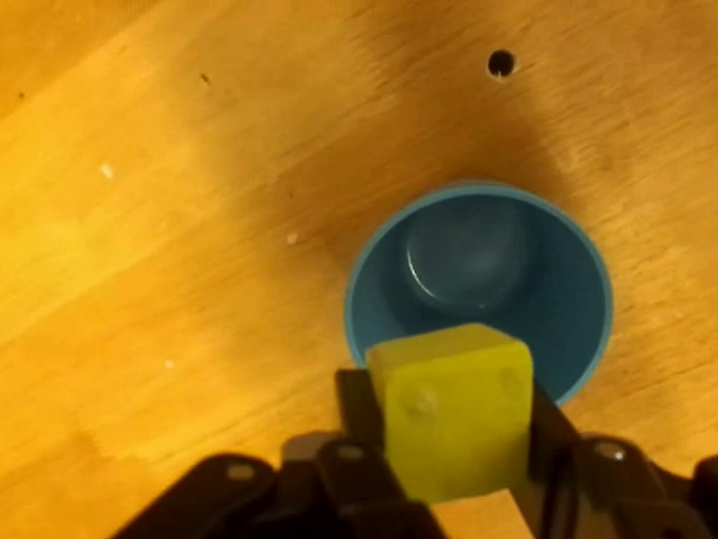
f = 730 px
Question: Can you tell whether the yellow block is broader than 0.01 m?
(A) No (B) Yes
Answer: (B)

